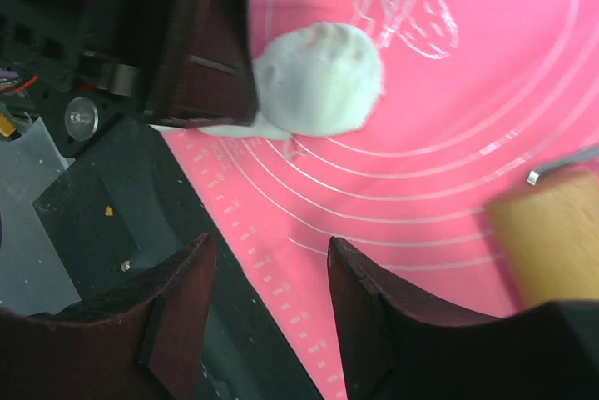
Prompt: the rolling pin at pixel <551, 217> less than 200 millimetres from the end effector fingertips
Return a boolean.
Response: True

